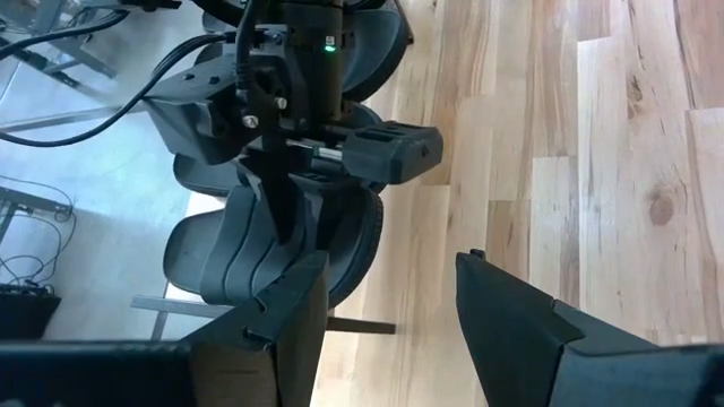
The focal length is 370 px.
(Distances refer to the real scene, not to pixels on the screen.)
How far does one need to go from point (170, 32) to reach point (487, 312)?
3.252 meters

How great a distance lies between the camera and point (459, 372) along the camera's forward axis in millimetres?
377

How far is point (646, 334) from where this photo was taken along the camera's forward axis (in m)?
0.318

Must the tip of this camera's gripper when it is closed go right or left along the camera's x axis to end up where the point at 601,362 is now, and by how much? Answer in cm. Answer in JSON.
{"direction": "right", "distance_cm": 2.2}

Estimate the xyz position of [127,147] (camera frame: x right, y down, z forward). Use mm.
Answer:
(-1585, -395, 2425)

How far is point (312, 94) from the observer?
24.5 centimetres

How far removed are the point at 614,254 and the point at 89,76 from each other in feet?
12.774

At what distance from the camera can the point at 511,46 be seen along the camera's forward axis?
46.8 centimetres

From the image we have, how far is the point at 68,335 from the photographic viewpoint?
6.724ft

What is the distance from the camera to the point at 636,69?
391 mm

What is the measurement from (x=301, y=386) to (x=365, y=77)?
11.36 inches

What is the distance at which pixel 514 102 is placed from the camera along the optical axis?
17.42 inches

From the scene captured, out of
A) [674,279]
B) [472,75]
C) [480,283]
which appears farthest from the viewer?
[472,75]

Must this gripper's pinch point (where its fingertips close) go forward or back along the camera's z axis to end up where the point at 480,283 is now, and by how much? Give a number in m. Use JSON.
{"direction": "back", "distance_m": 0.025}

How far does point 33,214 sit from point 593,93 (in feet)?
10.729

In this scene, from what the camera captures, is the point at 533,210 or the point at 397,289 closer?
the point at 533,210

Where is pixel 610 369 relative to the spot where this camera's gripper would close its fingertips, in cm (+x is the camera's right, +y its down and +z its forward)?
(2.2, 0.2, -6.2)

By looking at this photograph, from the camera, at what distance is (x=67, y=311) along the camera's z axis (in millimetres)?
2127

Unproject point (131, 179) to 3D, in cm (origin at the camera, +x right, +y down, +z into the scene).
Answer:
(-145.7, -17.2, 227.4)

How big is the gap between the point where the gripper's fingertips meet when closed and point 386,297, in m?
0.340

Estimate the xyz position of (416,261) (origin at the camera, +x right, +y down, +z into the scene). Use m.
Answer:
(0.062, 0.065, 0.435)

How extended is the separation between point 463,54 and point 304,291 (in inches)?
19.65

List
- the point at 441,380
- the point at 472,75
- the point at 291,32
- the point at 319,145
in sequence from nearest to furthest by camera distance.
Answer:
the point at 291,32 → the point at 319,145 → the point at 441,380 → the point at 472,75

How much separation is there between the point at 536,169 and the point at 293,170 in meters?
0.282

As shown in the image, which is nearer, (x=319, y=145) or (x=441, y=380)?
(x=319, y=145)

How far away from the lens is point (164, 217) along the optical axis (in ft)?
6.556
